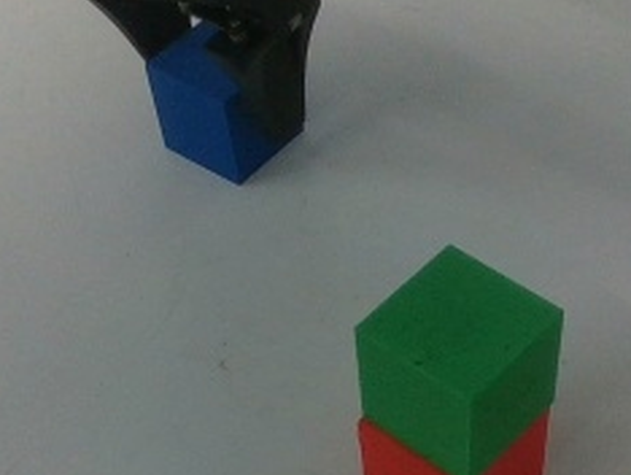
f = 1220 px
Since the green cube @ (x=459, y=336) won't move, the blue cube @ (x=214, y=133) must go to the right in the image to meet it.
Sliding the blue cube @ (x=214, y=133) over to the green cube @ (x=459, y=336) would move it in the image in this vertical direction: down.
